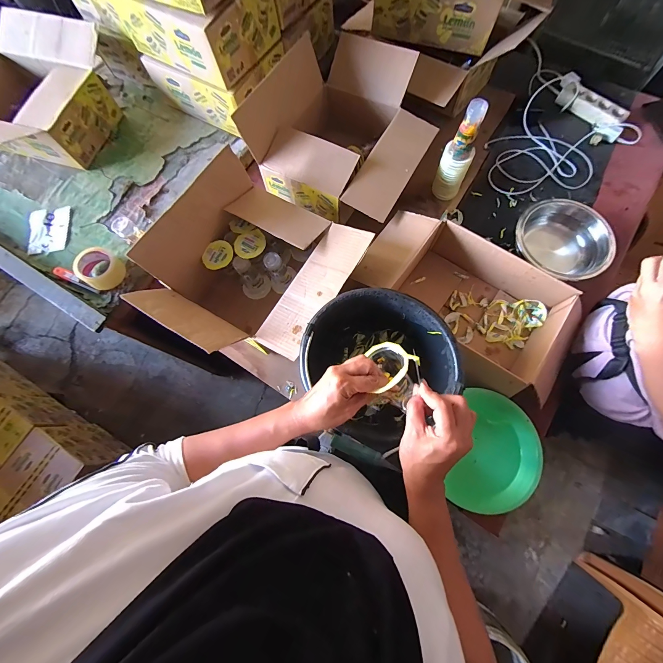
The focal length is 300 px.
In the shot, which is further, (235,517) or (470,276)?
(470,276)

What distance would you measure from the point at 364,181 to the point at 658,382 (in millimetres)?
676

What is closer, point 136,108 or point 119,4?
point 119,4

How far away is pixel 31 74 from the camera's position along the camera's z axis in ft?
3.121

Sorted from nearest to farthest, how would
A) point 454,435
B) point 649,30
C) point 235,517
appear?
point 235,517, point 454,435, point 649,30

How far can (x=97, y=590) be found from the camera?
0.561 ft

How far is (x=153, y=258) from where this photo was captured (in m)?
0.636

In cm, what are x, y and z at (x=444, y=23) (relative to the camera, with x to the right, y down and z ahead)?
(30.3, -82.8, 81.6)

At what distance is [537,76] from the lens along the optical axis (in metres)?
0.981

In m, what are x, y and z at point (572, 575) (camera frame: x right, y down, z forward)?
(0.928, 0.941, 1.172)

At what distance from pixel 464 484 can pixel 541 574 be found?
3.114 ft

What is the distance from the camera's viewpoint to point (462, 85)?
2.781ft

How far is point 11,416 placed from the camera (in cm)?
103.5

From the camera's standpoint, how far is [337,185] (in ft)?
2.434

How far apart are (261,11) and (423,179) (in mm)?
573

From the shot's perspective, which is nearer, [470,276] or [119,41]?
[470,276]

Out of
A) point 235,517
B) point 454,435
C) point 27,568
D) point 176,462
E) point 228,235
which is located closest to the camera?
point 27,568

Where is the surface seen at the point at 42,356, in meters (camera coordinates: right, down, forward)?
(-1.361, 0.116, 1.433)

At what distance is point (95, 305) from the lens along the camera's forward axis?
2.523ft

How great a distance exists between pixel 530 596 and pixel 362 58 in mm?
1877

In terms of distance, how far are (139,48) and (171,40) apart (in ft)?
0.574

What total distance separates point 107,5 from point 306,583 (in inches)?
52.81

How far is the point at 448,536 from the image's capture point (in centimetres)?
36.4
